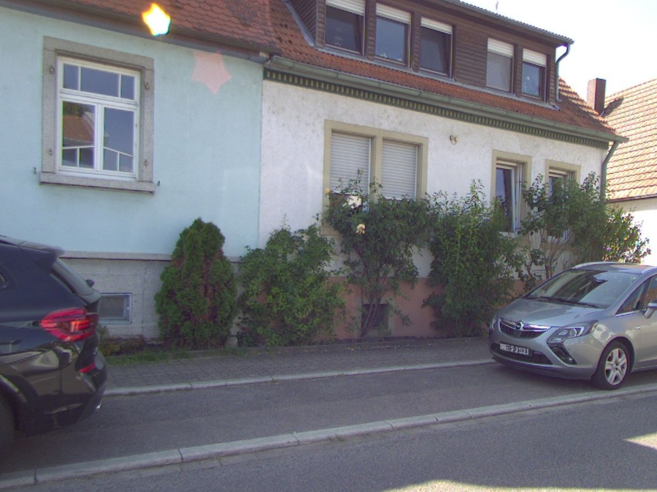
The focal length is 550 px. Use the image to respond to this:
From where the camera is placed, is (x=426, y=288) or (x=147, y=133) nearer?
(x=147, y=133)

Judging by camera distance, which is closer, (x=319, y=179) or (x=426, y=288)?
(x=319, y=179)

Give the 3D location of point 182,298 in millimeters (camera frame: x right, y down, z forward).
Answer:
(-2074, 722, 7919)

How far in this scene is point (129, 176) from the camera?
8.55 m

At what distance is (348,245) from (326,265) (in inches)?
22.1

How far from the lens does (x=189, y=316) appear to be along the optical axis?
26.4ft

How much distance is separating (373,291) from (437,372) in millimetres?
2620

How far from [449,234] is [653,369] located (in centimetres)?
411

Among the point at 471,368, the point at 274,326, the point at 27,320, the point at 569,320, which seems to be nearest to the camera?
the point at 27,320

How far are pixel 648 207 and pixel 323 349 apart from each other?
12344 millimetres

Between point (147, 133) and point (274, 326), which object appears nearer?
point (147, 133)

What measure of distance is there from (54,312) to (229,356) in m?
4.04

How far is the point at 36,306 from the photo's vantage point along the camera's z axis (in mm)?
3880

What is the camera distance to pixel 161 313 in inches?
328

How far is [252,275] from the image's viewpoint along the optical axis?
8.78 metres

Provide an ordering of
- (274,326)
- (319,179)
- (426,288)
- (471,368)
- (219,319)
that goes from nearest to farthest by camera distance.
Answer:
1. (471,368)
2. (219,319)
3. (274,326)
4. (319,179)
5. (426,288)

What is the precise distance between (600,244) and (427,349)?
554 cm

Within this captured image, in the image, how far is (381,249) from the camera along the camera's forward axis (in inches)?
396

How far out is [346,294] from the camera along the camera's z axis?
1002cm

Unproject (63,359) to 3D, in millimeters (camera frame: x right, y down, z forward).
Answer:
(-1826, 757, 3869)

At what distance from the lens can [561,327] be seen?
6.93 m

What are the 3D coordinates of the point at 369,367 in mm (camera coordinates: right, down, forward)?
(567, 1614, 7460)

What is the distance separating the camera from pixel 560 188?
461 inches
